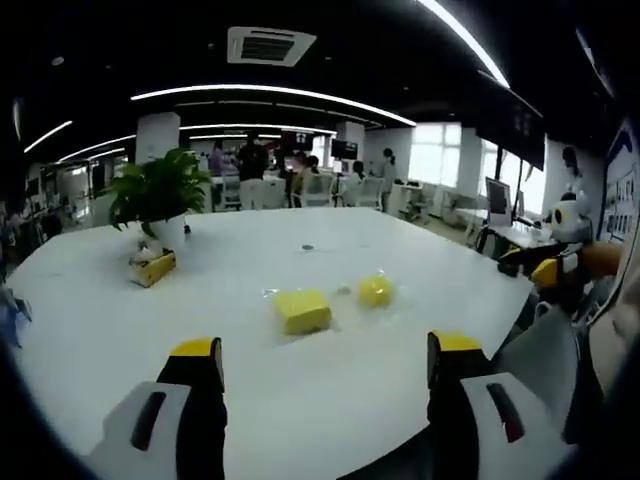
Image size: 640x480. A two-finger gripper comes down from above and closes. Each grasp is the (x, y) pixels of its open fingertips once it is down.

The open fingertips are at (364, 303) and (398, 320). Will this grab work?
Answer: No

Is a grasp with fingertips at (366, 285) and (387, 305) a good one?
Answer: Yes

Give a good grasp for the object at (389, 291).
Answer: [[355, 290], [393, 298]]

